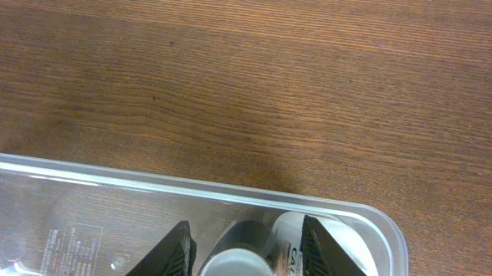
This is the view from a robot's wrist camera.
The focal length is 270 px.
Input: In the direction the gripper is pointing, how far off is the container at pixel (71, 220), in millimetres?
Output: 96 mm.
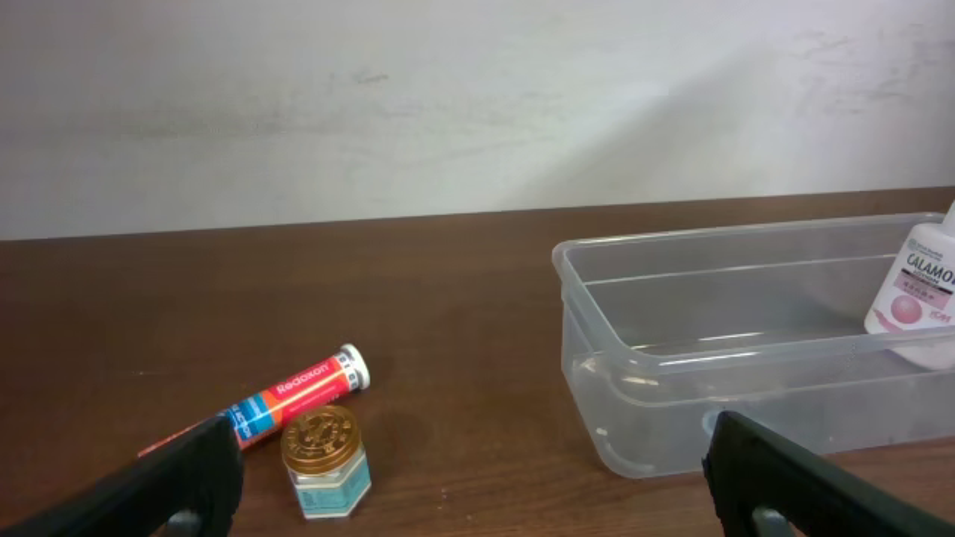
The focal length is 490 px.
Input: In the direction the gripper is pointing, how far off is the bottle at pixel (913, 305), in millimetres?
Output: 224 mm.
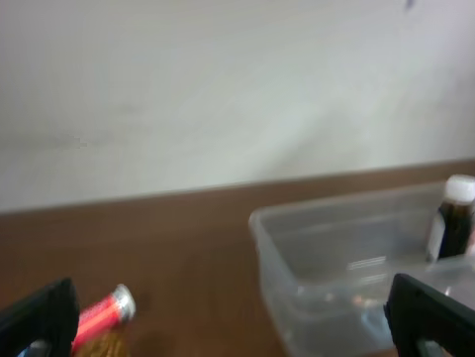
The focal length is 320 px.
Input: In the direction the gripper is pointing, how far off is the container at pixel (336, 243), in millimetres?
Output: 241 mm.
